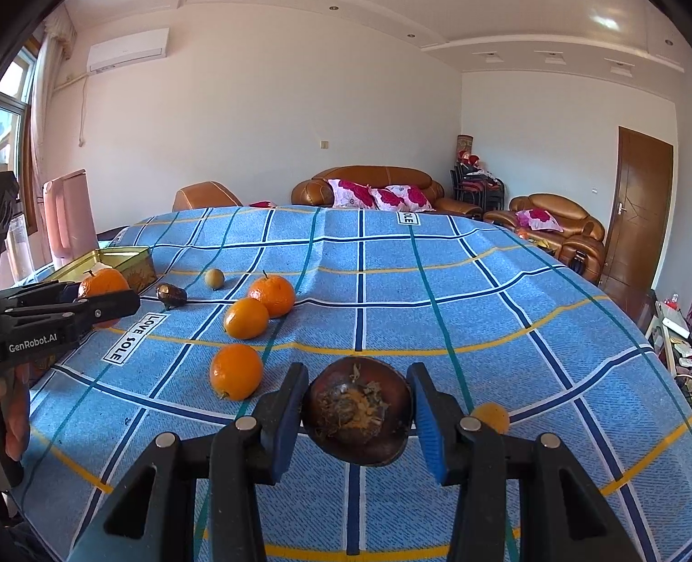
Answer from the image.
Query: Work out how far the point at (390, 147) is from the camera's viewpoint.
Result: approx. 3.27 metres
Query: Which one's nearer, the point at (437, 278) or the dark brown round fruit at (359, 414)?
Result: the dark brown round fruit at (359, 414)
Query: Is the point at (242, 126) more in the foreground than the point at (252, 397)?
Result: nope
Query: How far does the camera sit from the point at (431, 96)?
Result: approx. 3.34 metres
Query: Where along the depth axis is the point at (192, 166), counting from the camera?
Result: approx. 2.15 metres
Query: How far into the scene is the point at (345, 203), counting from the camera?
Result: approx. 2.46 metres
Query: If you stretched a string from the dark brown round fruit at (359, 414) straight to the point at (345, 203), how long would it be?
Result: approx. 2.49 metres
